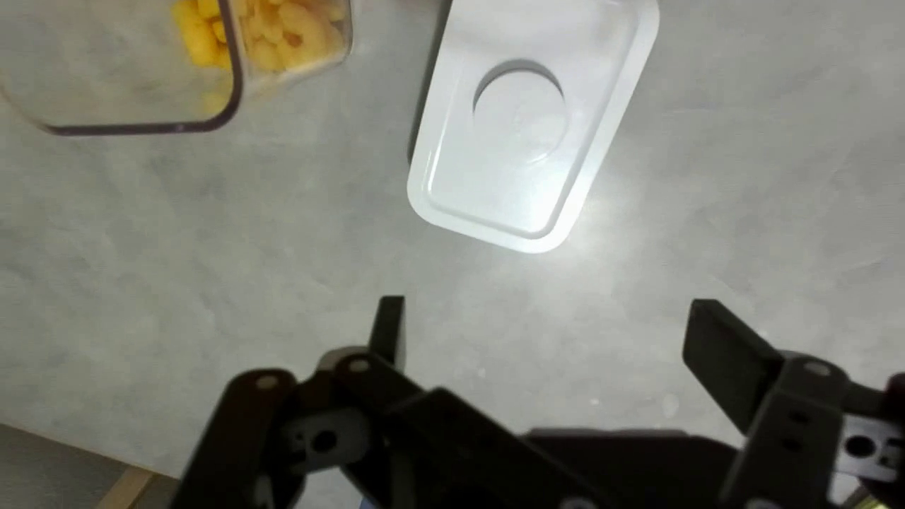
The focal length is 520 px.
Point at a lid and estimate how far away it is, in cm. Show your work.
Location: (539, 68)
Endpoints: (431, 80), (614, 133)
Size in the image = √((614 - 431)² + (133 - 80)²) = 191 px
Real size ≈ 11.9 cm
Depth = focal length · real size / size in the image = 520 · 11.9 / 191 = 32.4 cm
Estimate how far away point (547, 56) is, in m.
0.309
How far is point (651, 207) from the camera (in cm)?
34.4
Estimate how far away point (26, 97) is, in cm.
22.1
